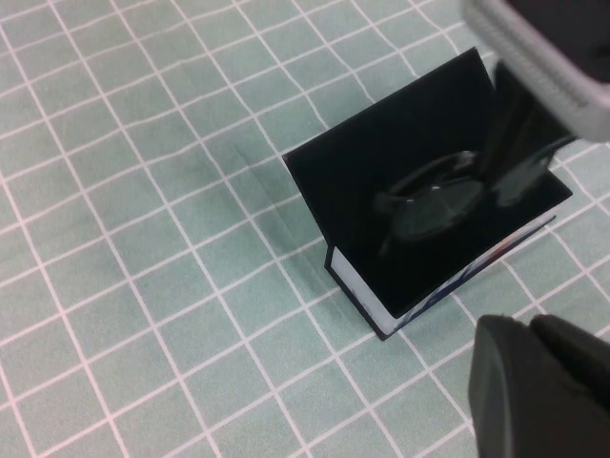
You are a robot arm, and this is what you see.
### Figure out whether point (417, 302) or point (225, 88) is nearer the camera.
That's point (417, 302).

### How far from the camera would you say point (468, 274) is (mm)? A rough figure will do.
Approximately 400mm.

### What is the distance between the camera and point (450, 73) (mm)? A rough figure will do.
403mm, roughly.

